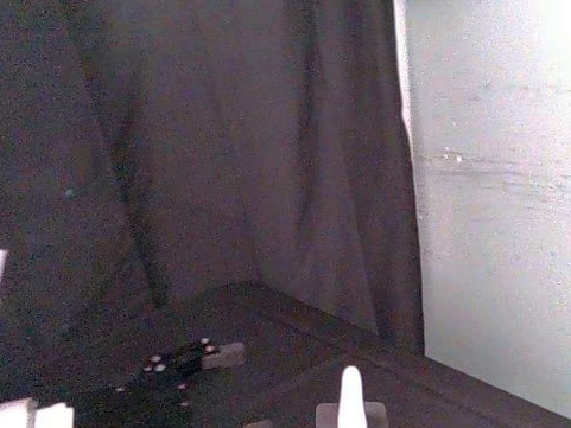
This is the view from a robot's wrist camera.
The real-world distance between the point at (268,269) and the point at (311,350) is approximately 12 in.
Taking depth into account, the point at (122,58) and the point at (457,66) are 20 in apart.
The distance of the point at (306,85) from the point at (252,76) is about 4 in.
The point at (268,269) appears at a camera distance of 35 in.
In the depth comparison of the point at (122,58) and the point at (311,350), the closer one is the point at (311,350).
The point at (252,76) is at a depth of 31 in.
